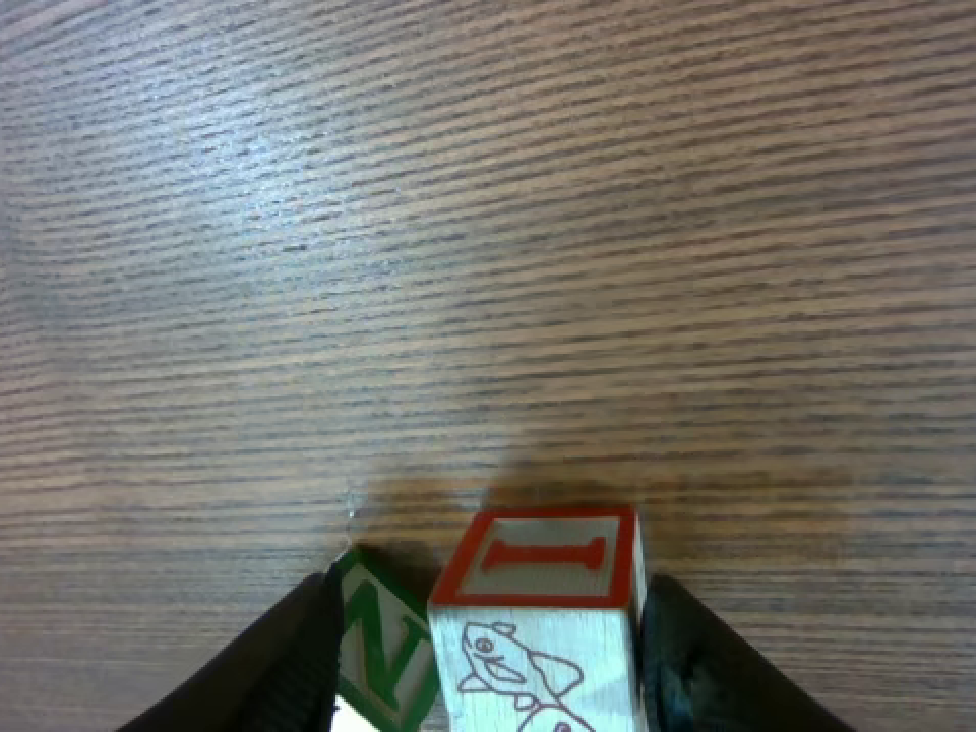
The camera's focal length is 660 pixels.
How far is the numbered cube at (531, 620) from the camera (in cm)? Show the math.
Real size ≈ 2.9 cm
Opposite edges: (432, 622), (635, 619)
Apparent size = √((635 - 432)² + (622 - 619)²) = 203 px
Distance from the camera = focal length × real size / apparent size = 660 × 2.9 / 203 = 9.4 cm
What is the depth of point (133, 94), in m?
0.12
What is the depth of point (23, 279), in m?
0.14
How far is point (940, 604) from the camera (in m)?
0.11
